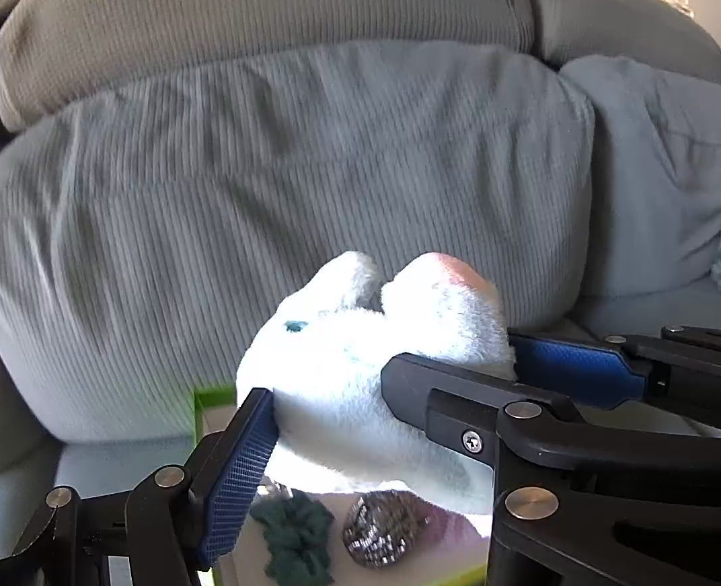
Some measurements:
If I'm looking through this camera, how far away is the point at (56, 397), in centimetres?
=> 29.7
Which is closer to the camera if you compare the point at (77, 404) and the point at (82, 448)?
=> point at (77, 404)
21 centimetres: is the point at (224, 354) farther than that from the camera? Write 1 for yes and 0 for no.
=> 1
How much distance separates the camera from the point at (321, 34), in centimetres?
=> 35.9
